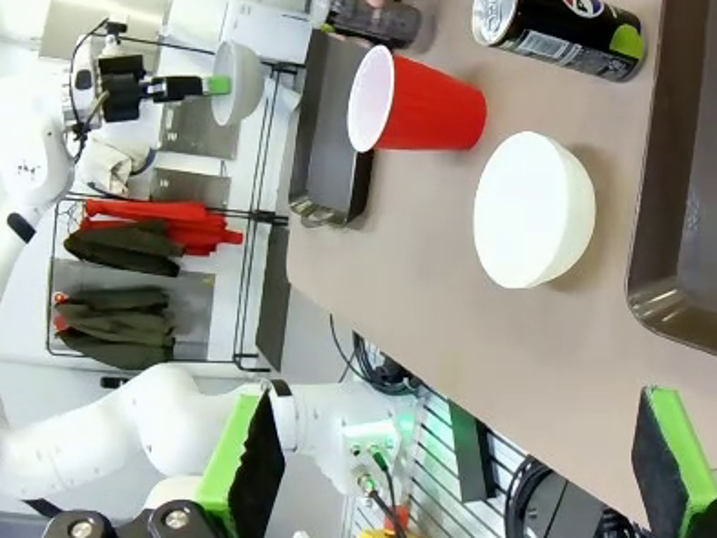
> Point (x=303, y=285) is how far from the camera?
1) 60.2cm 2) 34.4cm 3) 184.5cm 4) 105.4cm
4) 105.4cm
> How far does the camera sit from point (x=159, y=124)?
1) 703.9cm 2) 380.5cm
2) 380.5cm
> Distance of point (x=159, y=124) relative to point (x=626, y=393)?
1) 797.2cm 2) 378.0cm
2) 378.0cm
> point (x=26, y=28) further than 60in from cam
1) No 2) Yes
2) Yes
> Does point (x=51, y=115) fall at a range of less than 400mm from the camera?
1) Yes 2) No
2) No
